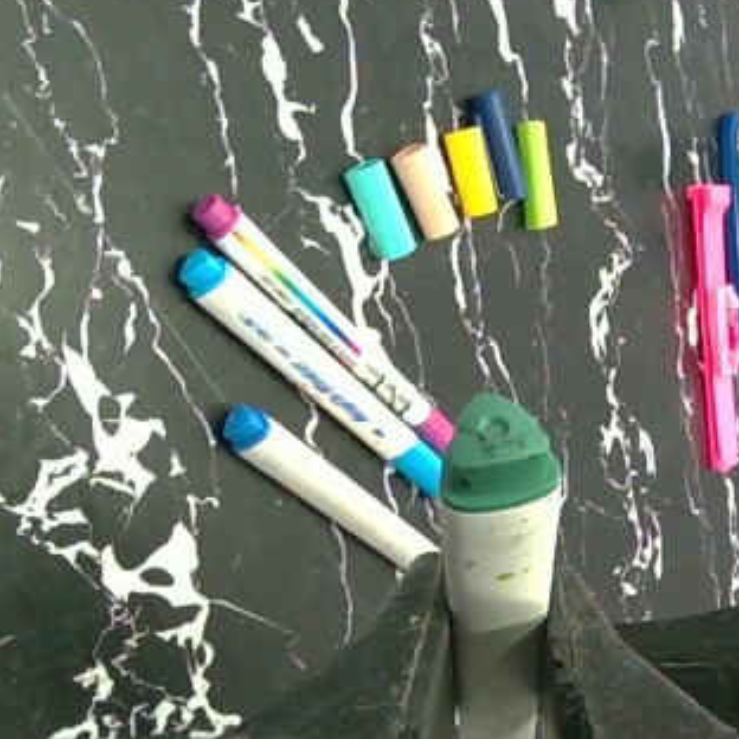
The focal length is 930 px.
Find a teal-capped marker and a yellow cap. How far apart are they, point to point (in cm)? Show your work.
Teal-capped marker: at (498, 500), depth ~ 10.1 cm
Yellow cap: at (467, 145), depth ~ 32.9 cm
Offset in the image plane ~ 11.8 cm
Depth offset = 32.9 - 10.1 = 22.8 cm
Total distance = sqrt(offset in the image plane**2 + depth offset**2) = sqrt(11.8**2 + 22.8**2) = 25.7 cm
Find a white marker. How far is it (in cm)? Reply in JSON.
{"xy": [209, 280], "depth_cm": 23.8}
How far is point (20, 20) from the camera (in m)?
0.206
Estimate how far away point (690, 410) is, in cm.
51.0
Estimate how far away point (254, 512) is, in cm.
26.1
